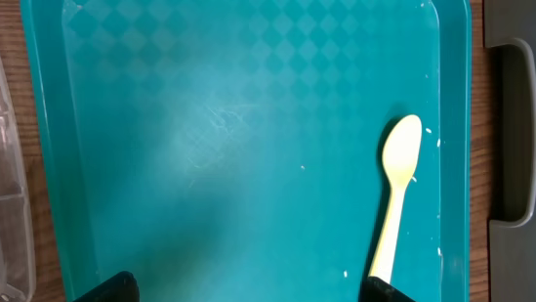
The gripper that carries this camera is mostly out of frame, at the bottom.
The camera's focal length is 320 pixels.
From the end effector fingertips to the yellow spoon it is 0.193 m.
